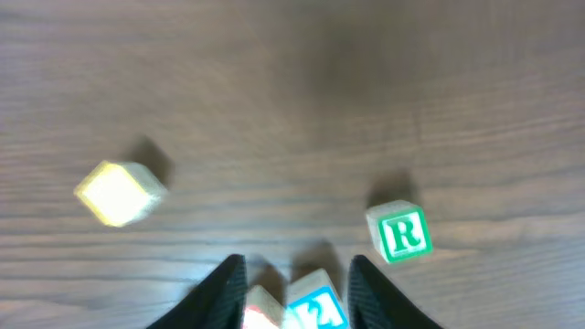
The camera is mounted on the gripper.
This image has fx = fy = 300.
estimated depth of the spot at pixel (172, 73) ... 0.213 m
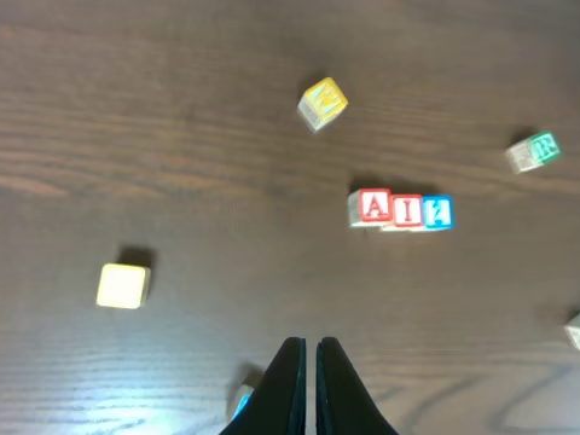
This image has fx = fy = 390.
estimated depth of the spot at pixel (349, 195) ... 0.371 m
